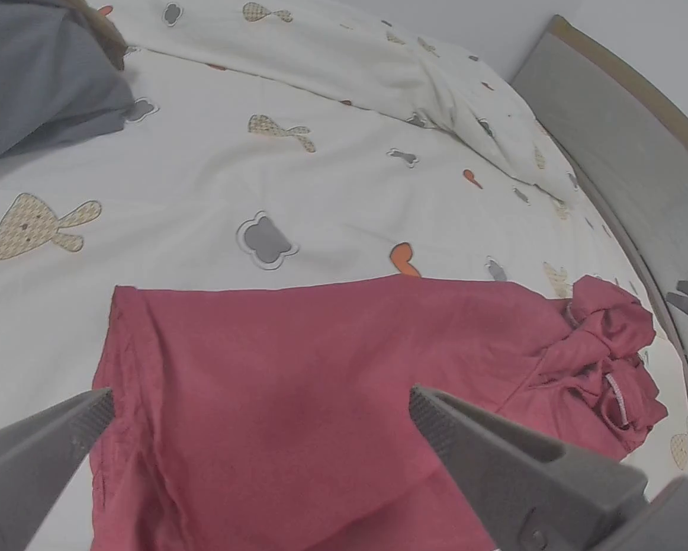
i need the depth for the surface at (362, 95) 45 centimetres
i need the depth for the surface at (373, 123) 44 centimetres
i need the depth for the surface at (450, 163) 48 centimetres
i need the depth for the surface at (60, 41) 13 centimetres
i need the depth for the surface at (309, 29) 40 centimetres
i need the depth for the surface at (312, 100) 41 centimetres
